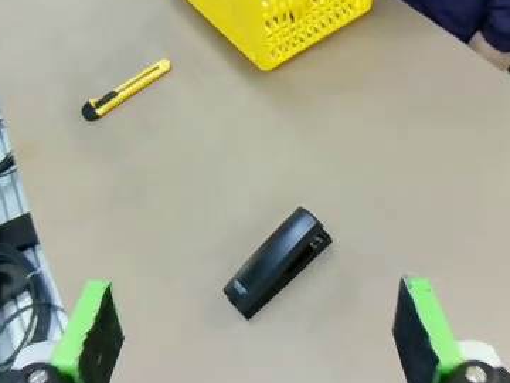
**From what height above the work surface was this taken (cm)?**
48.6 centimeters

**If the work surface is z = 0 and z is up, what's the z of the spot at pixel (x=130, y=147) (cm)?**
0.0 centimeters

